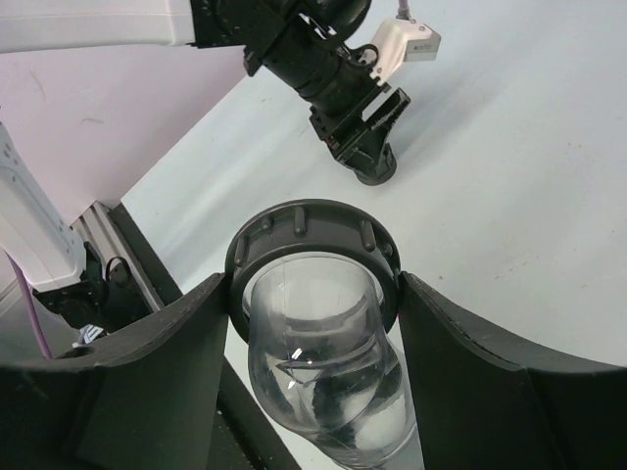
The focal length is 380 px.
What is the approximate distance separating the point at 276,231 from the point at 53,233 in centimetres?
39.7

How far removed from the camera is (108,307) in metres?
0.520

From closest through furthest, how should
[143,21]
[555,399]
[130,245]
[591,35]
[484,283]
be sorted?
[555,399], [143,21], [484,283], [591,35], [130,245]

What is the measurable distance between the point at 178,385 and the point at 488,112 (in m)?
0.532

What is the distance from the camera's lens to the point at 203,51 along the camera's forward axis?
29.56 inches

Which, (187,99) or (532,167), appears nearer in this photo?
(532,167)

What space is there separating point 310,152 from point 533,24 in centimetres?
36.9

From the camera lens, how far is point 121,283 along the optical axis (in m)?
0.564

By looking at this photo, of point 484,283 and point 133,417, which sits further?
point 484,283

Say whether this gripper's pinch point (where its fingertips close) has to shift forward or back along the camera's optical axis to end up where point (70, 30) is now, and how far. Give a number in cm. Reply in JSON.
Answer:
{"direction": "forward", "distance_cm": 13.4}

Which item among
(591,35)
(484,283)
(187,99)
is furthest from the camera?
(187,99)

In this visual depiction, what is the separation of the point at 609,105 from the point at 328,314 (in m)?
0.495

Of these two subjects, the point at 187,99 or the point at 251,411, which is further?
the point at 187,99

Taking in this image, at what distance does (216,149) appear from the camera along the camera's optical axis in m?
0.708

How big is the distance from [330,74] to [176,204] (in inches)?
16.23

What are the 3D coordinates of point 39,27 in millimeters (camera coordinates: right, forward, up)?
(-202, 276, 153)

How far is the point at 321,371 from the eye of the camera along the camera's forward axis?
0.126 meters

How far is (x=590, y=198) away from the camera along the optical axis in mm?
403

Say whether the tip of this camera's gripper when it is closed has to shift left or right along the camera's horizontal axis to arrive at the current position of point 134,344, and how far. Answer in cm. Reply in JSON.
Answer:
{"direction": "left", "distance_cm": 3.8}

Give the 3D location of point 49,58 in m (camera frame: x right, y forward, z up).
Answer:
(-0.432, 0.609, 0.289)

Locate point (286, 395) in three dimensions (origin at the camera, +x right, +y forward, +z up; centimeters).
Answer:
(-1.0, 12.7, -5.3)

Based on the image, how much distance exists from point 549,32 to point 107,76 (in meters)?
0.711

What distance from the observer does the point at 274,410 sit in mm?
130

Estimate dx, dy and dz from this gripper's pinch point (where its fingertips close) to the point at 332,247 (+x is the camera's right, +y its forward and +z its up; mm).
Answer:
(6, -21, 14)

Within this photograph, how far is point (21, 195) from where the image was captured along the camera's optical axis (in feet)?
1.229

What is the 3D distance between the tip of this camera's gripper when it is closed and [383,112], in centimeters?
31.3

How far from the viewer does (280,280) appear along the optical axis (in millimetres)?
131
